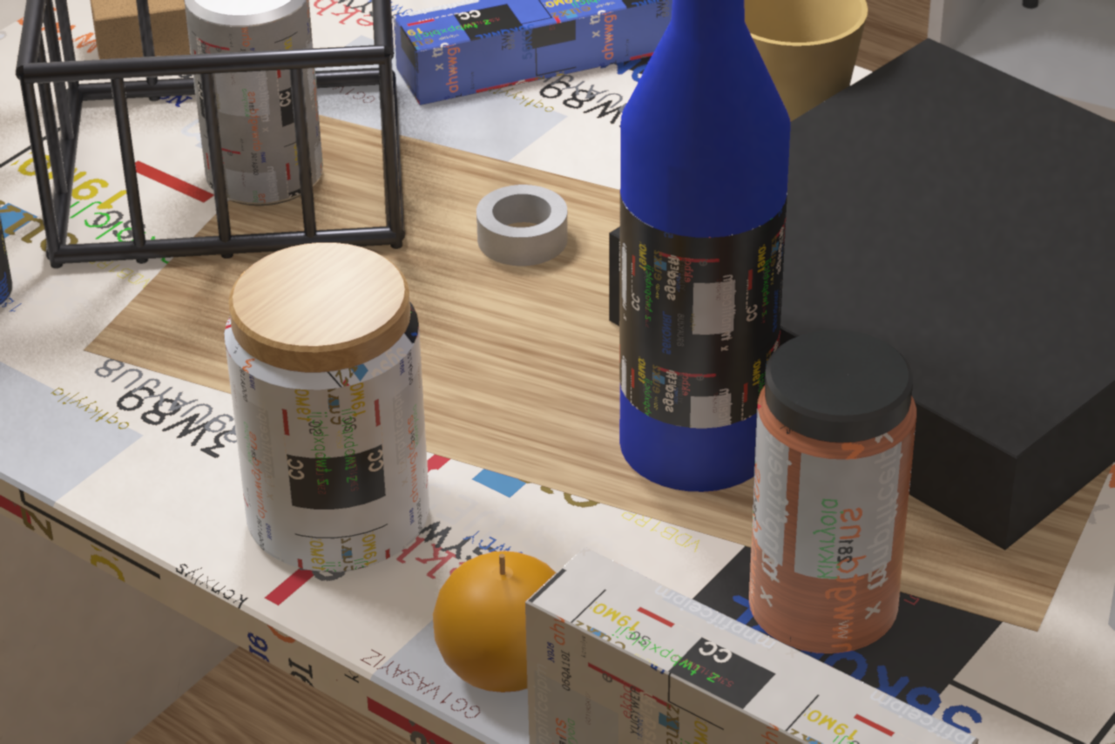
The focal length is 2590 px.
**Question:** Calculate the distance from the box located at column 519, row 42 to the jar located at column 831, row 490. I need it in meters. Roughly is fine. Reply in plain English.
**Answer:** They're about 0.51 m apart.

**Question:** distance the can located at column 256, row 97 and the point at column 690, row 127
I need it in meters. Roughly is fine. Reply in plain English.
**Answer:** Estimated: 0.34 m.

**Question:** Of the jar located at column 831, row 490 and the box located at column 519, row 42, which lies nearer to the camera? Reply in plain English.
**Answer:** Should be the jar.

**Question:** Work out whether the can located at column 256, row 97 or the point at column 828, row 590 is the more distant one. Reply in plain English.
**Answer:** Looks like the can located at column 256, row 97.

